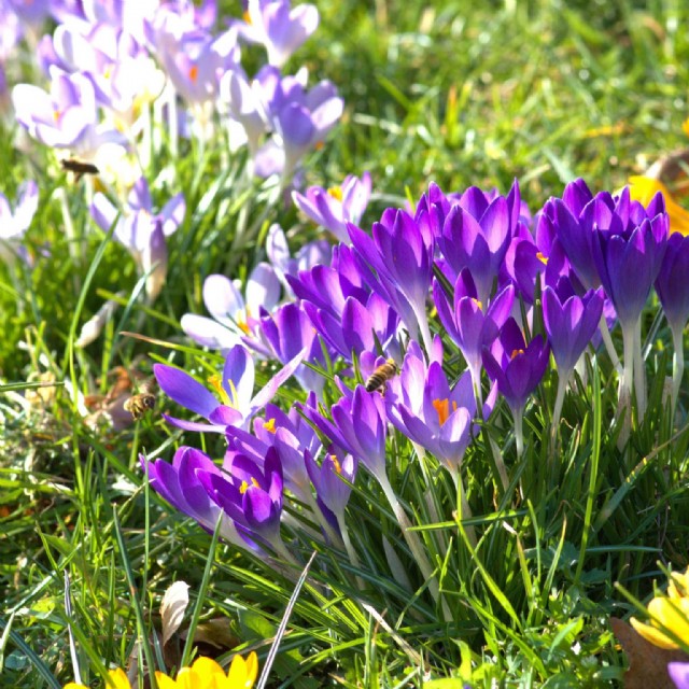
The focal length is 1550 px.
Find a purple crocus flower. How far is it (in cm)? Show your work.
Location: (680, 292)
Edges: (672, 408), (685, 236)
Apparent span = sqrt((685 - 672)^2 + (408 - 236)^2) = 172 px
Actual span ≈ 6.3 cm
Depth = focal length * actual span / apparent span = 1550 * 6.3 / 172 = 56.8 cm
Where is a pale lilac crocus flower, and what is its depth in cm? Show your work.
Location: (224, 394)
Edges: (172, 399), (300, 363)
Apparent span = sqrt((300 - 172)^2 + (399 - 363)^2) = 133 px
Actual span ≈ 5.1 cm
Depth = focal length * actual span / apparent span = 1550 * 5.1 / 133 = 59.4 cm
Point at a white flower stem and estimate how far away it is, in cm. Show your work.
Location: (410, 536)
Edges: (381, 474), (438, 599)
Apparent span = sqrt((438 - 381)^2 + (599 - 474)^2) = 137 px
Actual span ≈ 5.0 cm
Depth = focal length * actual span / apparent span = 1550 * 5.0 / 137 = 56.6 cm
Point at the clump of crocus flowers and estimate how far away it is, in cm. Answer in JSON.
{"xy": [430, 352], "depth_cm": 57.5}
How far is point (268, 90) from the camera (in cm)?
78.5
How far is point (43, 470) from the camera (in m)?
0.723
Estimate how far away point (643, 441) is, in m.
0.589
